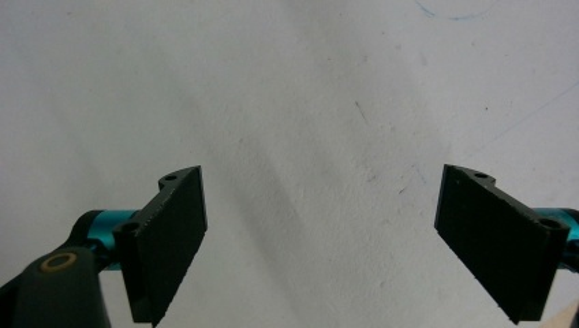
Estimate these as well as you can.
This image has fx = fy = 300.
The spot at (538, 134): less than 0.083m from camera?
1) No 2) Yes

1)

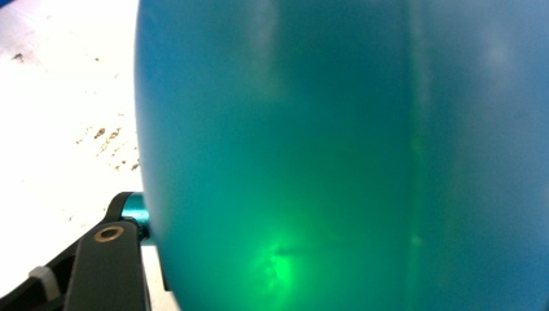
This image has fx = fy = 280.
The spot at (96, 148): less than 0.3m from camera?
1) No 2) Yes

2)

